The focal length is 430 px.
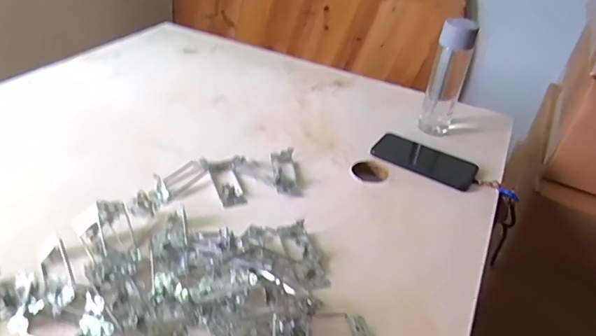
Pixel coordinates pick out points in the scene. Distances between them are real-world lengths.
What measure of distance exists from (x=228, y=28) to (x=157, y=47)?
2.374ft

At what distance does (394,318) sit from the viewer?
0.475 meters

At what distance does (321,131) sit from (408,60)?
89.3cm

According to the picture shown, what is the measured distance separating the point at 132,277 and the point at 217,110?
0.407 meters

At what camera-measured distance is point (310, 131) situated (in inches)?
30.53

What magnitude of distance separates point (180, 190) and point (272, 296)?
257 mm

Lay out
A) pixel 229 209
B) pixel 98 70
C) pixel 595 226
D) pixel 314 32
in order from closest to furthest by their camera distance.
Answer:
pixel 229 209
pixel 595 226
pixel 98 70
pixel 314 32

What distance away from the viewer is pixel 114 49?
0.995 meters

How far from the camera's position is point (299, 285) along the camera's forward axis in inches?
19.72

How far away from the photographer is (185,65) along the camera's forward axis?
3.034 ft

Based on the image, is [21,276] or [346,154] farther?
[346,154]

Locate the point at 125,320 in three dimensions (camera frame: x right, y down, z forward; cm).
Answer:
(-17.2, 15.3, 43.3)

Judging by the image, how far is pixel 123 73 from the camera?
2.889 ft

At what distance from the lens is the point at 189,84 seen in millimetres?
857

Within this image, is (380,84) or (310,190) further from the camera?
(380,84)

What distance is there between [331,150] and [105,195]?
0.356 metres

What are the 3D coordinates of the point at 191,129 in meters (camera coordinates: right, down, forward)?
(-0.185, -0.066, 0.754)

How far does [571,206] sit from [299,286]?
578mm

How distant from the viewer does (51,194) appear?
0.612m

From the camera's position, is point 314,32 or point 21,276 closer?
point 21,276

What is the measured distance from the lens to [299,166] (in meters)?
0.690

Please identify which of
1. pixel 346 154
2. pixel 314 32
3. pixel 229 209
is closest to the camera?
pixel 229 209

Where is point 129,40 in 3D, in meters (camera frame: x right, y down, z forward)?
(-0.405, -0.305, 1.042)
